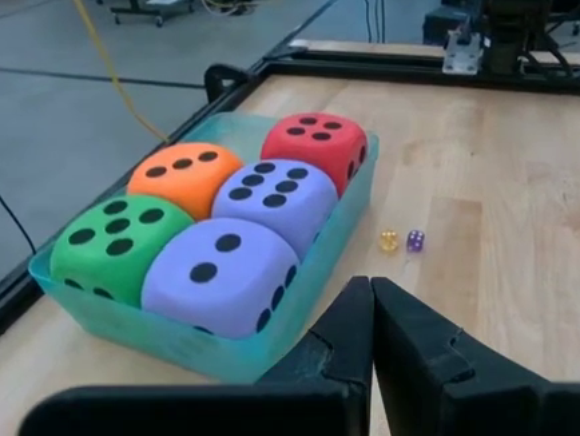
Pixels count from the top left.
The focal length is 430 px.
**Question:** Check: the translucent green tray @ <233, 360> lies to the left of the end effector?
**Answer:** yep

**Question:** Check: the red die @ <318, 138> lies to the left of the end effector?
**Answer:** yep

**Question:** Check: the purple dice @ <223, 269> lies to the left of the end effector?
**Answer:** yep

**Question:** Check: the green die @ <107, 246> lies to the left of the end effector?
**Answer:** yep

**Question:** Estimate how much forward motion is left before the fingertips come level with the red die @ <318, 138>.
**Answer:** approximately 11.2in

